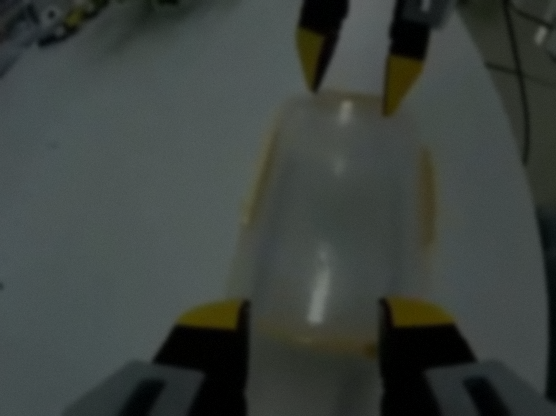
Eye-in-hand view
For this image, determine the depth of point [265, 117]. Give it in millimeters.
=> roughly 300 millimetres
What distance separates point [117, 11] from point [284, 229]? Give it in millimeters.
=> roughly 726 millimetres
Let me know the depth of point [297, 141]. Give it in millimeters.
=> roughly 282 millimetres
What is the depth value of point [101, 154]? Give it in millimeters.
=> roughly 307 millimetres
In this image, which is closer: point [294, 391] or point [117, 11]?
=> point [294, 391]
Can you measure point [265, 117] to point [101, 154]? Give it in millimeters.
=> roughly 209 millimetres
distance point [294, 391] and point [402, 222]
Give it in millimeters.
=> roughly 162 millimetres
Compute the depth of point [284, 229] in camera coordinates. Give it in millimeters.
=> roughly 241 millimetres
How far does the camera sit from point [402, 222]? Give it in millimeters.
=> roughly 230 millimetres
